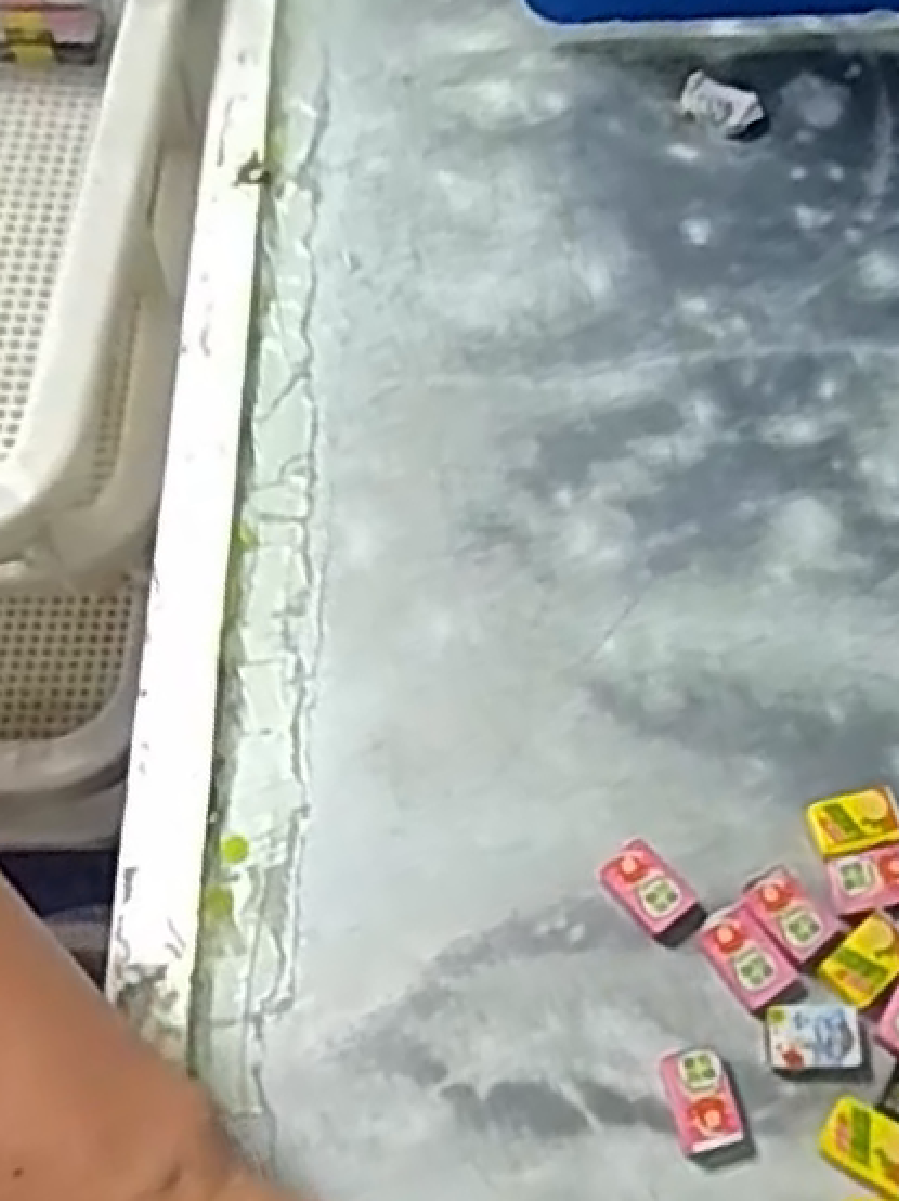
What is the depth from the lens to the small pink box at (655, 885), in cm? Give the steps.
Opposite edges: (612, 854), (688, 930)
Physical size parallel to the image plane ~ 3.1 cm
Size in the image = sqrt((688 - 612)**2 + (930 - 854)**2) = 107 px
Focal length ~ 1410 px
Depth = focal length * physical size / size in the image = 1410 * 3.1 / 107 = 40.9 cm
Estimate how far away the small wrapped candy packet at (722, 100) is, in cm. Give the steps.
Opposite edges: (682, 88), (764, 122)
Physical size parallel to the image plane ~ 3.5 cm
Size in the image = sqrt((764 - 682)**2 + (122 - 88)**2) = 89 px
Depth = focal length * physical size / size in the image = 1410 * 3.5 / 89 = 55.4 cm
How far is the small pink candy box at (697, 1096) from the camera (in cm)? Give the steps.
Opposite edges: (686, 1048), (720, 1154)
Physical size parallel to the image plane ~ 3.0 cm
Size in the image = sqrt((720 - 686)**2 + (1154 - 1048)**2) = 111 px
Depth = focal length * physical size / size in the image = 1410 * 3.0 / 111 = 38.1 cm
